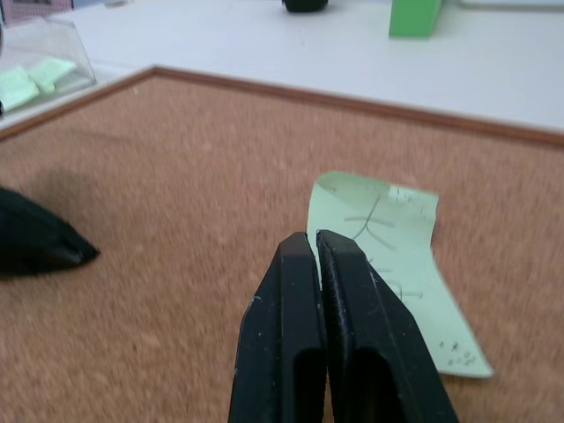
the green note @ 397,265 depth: 5 inches
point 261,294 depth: 3 inches
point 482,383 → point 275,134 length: 7 inches
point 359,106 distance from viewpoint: 9 inches
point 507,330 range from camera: 4 inches
